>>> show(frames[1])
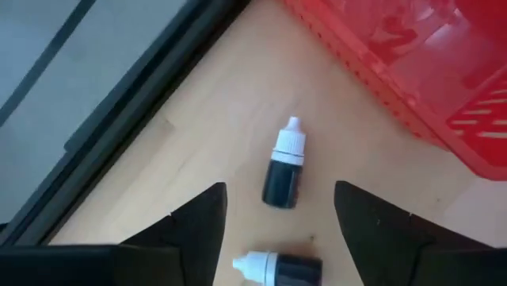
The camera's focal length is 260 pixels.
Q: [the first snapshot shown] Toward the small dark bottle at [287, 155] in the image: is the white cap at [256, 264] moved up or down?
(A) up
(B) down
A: (A) up
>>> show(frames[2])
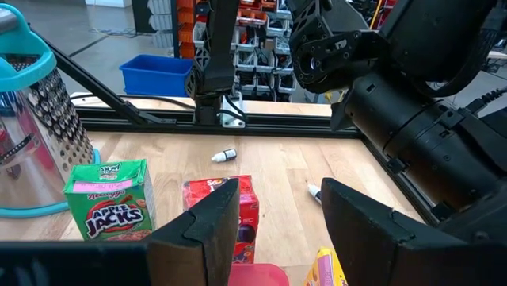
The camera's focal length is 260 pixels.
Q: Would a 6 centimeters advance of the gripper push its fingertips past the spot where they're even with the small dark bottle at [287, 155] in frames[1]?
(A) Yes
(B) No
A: (A) Yes
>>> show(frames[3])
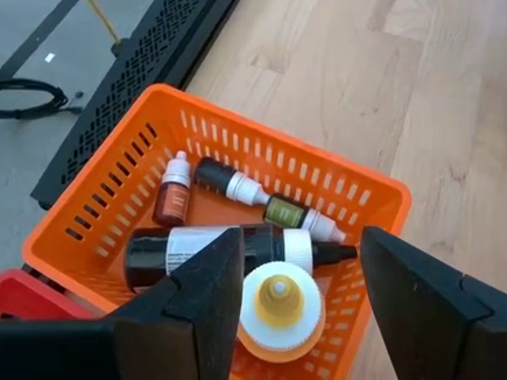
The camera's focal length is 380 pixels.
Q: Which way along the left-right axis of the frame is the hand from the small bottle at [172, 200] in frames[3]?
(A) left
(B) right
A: (B) right
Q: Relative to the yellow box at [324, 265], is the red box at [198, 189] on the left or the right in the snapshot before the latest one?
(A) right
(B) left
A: (B) left
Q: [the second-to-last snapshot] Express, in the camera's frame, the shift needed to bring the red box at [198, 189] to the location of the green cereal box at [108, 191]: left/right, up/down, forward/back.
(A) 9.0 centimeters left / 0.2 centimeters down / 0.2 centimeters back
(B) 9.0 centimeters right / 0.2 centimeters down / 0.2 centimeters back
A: (A) 9.0 centimeters left / 0.2 centimeters down / 0.2 centimeters back
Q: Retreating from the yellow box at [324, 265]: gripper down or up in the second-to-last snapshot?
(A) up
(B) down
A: (A) up
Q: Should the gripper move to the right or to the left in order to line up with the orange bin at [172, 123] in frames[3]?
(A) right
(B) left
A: (B) left
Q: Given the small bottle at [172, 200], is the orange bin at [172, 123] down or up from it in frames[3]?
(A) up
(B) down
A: (A) up
